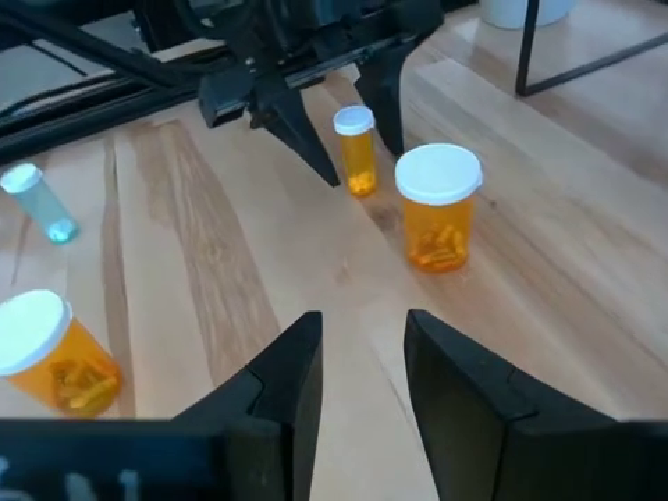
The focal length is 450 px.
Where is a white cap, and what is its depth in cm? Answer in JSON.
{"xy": [439, 167], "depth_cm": 24.3}
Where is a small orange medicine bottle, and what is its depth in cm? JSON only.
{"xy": [352, 120], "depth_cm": 30.1}
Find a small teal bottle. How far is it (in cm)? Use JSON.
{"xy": [21, 181], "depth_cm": 32.3}
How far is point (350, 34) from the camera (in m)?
0.310
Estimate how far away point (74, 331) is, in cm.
22.2
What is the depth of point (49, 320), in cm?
21.3
